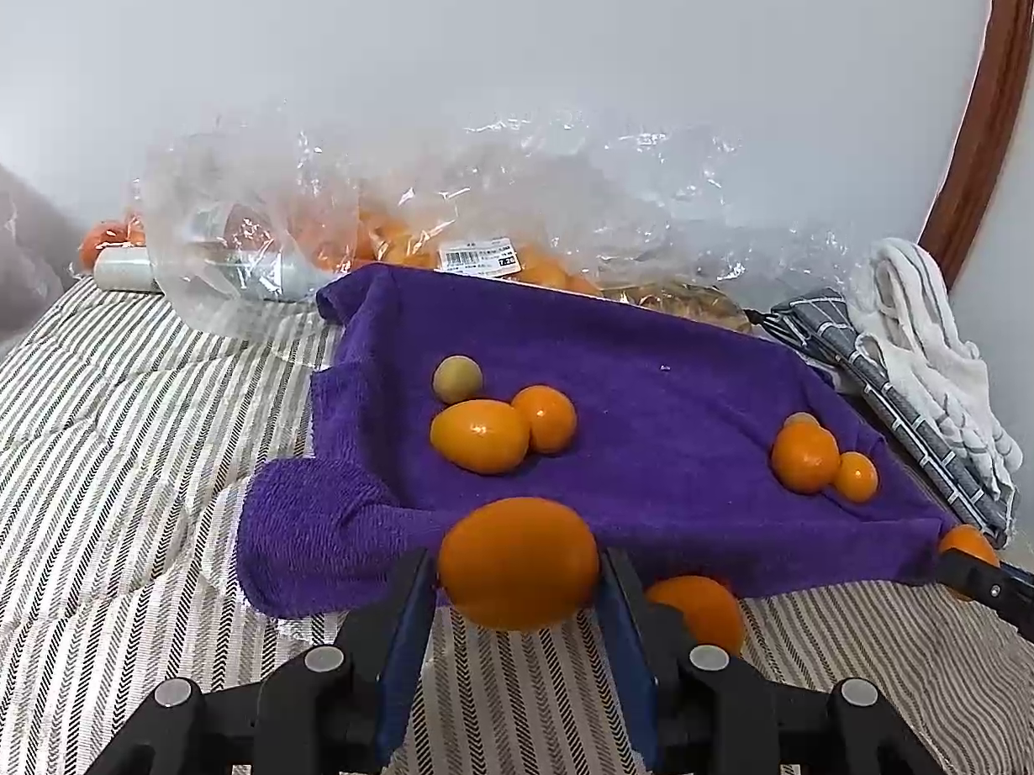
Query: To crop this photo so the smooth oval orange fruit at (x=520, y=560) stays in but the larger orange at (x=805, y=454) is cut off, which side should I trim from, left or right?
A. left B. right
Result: B
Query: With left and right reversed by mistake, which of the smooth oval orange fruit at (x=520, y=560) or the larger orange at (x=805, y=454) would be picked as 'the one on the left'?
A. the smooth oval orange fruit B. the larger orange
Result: B
